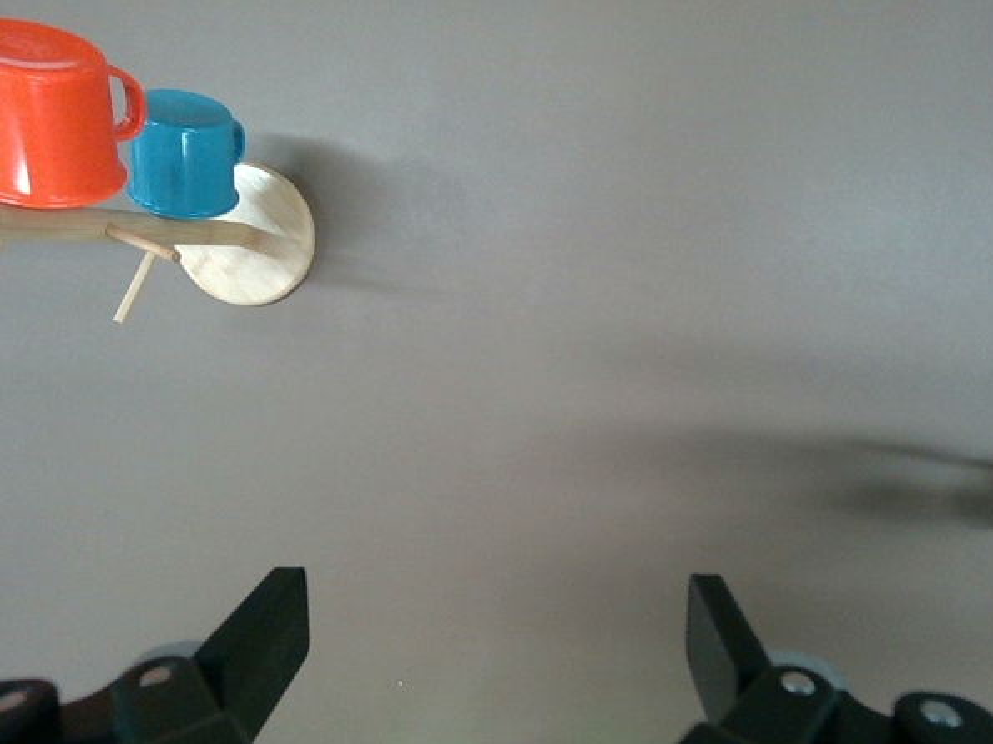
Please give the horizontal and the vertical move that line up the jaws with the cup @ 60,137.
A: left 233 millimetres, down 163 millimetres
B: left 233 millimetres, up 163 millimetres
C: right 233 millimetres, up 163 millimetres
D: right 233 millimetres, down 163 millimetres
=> B: left 233 millimetres, up 163 millimetres
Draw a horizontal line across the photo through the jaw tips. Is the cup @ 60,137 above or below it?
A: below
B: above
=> B: above
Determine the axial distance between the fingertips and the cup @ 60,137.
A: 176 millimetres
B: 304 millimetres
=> A: 176 millimetres
